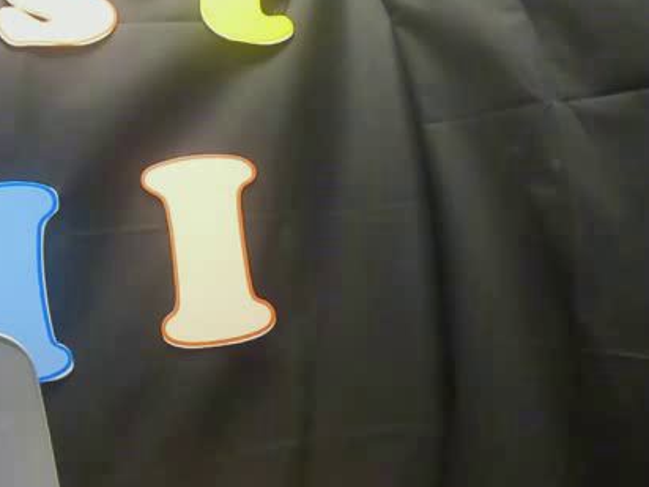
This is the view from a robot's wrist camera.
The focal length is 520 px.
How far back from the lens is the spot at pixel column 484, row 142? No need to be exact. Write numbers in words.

thirty-one inches

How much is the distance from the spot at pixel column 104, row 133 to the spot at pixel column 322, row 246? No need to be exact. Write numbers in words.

fifteen inches

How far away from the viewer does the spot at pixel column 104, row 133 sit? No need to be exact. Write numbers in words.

twenty-five inches

